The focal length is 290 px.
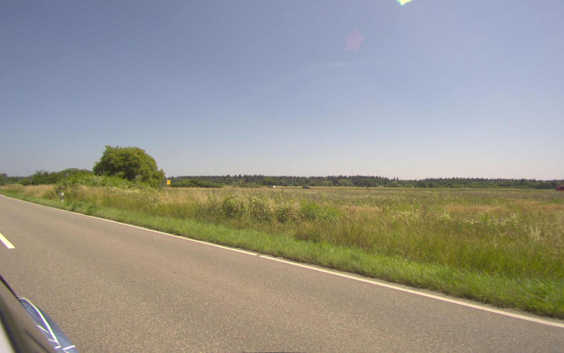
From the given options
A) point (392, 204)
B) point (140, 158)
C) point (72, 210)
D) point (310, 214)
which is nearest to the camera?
point (310, 214)

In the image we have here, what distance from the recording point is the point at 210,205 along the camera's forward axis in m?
12.1

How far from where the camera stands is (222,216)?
12039 millimetres

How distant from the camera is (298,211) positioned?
1034 centimetres

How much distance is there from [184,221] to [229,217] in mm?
1871

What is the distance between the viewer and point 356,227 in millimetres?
11723

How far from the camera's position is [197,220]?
1181 cm

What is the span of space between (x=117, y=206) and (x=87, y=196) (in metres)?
3.91

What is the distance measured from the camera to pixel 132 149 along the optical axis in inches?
1375

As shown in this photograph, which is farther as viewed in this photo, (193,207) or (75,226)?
(193,207)

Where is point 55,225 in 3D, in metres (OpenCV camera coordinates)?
(-8.08, 1.77, 10.67)

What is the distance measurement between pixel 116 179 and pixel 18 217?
1902 centimetres

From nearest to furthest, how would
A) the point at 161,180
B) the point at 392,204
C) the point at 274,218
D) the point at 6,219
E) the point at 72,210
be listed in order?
the point at 274,218 → the point at 6,219 → the point at 72,210 → the point at 392,204 → the point at 161,180

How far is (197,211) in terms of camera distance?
1254 centimetres

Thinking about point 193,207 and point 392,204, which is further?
point 392,204

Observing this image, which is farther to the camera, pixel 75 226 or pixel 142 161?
pixel 142 161

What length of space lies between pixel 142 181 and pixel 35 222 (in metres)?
23.0

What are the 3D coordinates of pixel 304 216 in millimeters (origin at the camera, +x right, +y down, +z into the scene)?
(940, 1404, 10256)

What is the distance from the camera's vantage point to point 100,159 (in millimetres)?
34872

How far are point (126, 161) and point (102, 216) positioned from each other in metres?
23.4

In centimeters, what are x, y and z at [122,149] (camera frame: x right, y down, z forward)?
(-1821, -297, 3443)

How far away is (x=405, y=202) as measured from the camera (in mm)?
29334

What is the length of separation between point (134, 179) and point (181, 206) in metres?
22.6
